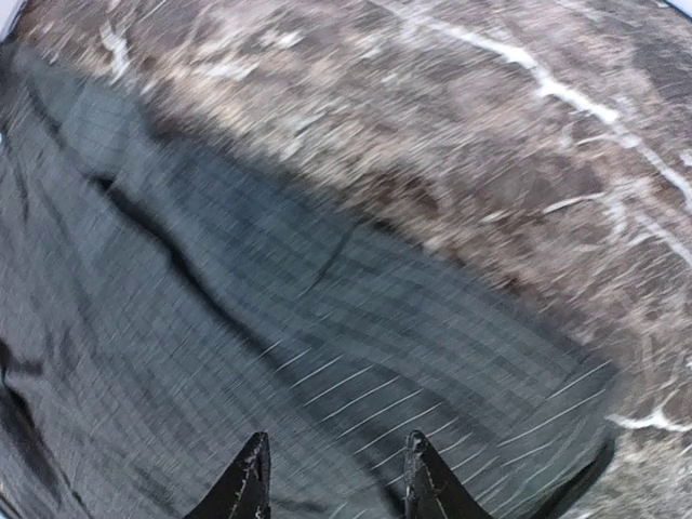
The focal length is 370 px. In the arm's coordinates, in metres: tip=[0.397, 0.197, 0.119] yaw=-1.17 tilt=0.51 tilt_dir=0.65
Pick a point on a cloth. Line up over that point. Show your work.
Cloth: at (193, 305)
Spot straight below the gripper: (364, 366)
Offset right in the picture ≈ -0.100 m
Offset up in the picture ≈ 0.030 m
Picture right, in the arm's axes = (cos(yaw), sin(yaw)) = (cos(-1.17), sin(-1.17)) = (0.390, -0.921)
Picture up, in the arm's axes = (-sin(yaw), cos(yaw)) = (0.921, 0.390)
Move = offset right * picture right + offset up * picture up = -0.100 * (0.390, -0.921) + 0.030 * (0.921, 0.390) = (-0.011, 0.104) m
New position = tip + move = (0.397, 0.197) + (-0.011, 0.104) = (0.386, 0.301) m
Distance to move = sqrt((-0.011)^2 + 0.104^2) = 0.105 m
Already lined up (within 0.02 m)? 0.105 >= 0.02, so no
